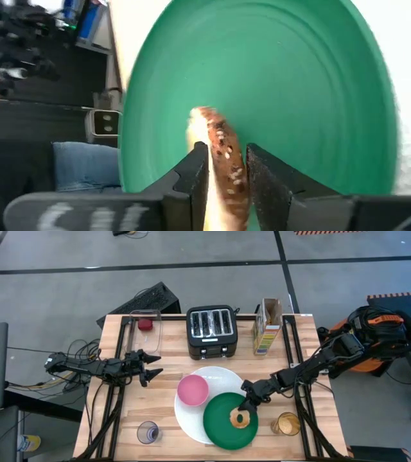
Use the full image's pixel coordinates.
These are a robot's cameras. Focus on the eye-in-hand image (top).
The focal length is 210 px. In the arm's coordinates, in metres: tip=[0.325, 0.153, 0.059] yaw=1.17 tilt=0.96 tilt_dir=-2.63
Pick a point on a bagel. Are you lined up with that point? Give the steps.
Bagel: at (221, 161)
Going straight down, the gripper lands at: (281, 152)
Offset right in the picture ≈ 0.007 m, ignoring height (the point only appears left of the landing spot because of the viewpoint)
Offset up in the picture ≈ -0.004 m
Picture right, in the arm's axes = (cos(yaw), sin(yaw)) = (cos(1.17), sin(1.17)) = (0.390, 0.921)
Picture up, in the arm's axes = (-sin(yaw), cos(yaw)) = (-0.921, 0.390)
Move = offset right * picture right + offset up * picture up = 0.007 * (0.390, 0.921) + (-0.004) * (-0.921, 0.390) = (0.006, 0.005) m
New position = tip + move = (0.325, 0.153) + (0.006, 0.005) = (0.331, 0.158) m
Length of the move = sqrt(0.006^2 + 0.005^2) = 0.008 m
Lined up (within 0.02 m)? 0.008 < 0.02, so yes
